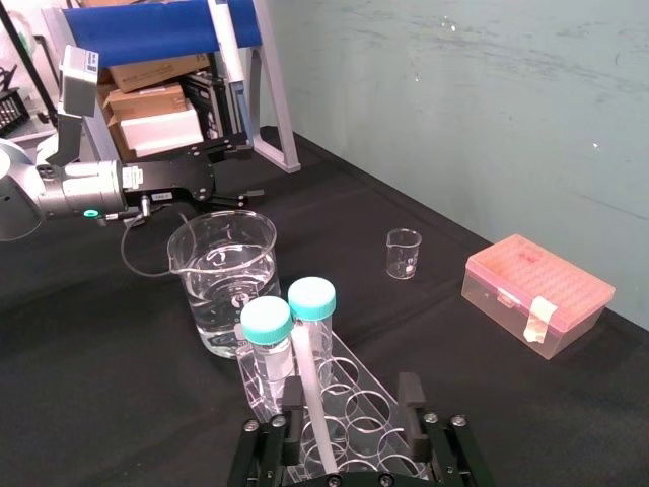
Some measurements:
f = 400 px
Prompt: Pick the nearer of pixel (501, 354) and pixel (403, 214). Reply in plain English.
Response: It looks like pixel (501, 354) is nearer.

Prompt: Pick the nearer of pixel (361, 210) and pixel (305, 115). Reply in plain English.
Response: It looks like pixel (361, 210) is nearer.

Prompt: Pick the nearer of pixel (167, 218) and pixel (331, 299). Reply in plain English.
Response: It looks like pixel (331, 299) is nearer.

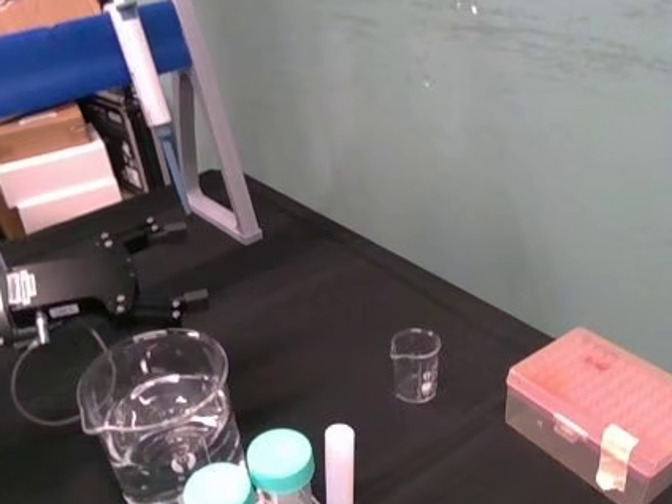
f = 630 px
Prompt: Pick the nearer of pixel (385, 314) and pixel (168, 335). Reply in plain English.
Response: It looks like pixel (168, 335) is nearer.

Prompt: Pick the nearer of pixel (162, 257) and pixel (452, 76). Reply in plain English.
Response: It looks like pixel (162, 257) is nearer.

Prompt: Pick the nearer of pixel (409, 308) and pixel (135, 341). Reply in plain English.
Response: It looks like pixel (135, 341) is nearer.

